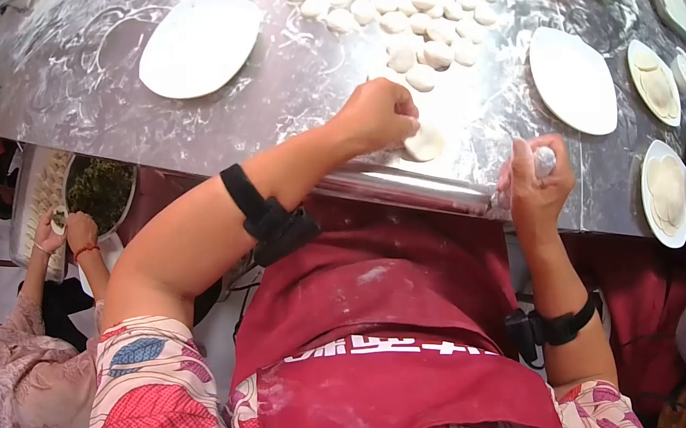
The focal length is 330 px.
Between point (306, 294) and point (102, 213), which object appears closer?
point (306, 294)

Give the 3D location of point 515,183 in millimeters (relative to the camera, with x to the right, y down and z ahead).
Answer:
(166, -27, 283)

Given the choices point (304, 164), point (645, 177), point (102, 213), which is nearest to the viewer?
point (304, 164)

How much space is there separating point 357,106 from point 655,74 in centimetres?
62.1

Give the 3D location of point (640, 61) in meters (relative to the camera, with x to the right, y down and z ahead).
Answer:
(0.587, -0.287, 0.387)

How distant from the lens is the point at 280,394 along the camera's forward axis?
0.726 feet

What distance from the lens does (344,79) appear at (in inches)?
15.44

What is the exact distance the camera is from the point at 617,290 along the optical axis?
19.01 inches

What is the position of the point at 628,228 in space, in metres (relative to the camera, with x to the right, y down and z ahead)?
(0.449, 0.036, 0.371)

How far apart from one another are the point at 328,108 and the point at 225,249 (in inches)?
8.72

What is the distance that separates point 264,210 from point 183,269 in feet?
0.274

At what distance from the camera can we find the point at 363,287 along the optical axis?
36.1 centimetres

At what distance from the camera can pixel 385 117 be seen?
303 millimetres

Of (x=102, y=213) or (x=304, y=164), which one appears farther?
(x=102, y=213)

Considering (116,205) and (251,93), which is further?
(116,205)

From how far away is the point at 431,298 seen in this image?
34.4 centimetres

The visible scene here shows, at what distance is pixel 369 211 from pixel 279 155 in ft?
0.654

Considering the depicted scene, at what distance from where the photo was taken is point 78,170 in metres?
0.634

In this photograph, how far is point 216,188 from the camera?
9.91 inches

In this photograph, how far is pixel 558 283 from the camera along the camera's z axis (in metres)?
0.288

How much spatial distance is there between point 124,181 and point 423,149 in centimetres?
65.6

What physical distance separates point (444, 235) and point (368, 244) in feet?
0.330

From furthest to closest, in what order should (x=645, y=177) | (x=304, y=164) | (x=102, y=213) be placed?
(x=102, y=213)
(x=645, y=177)
(x=304, y=164)
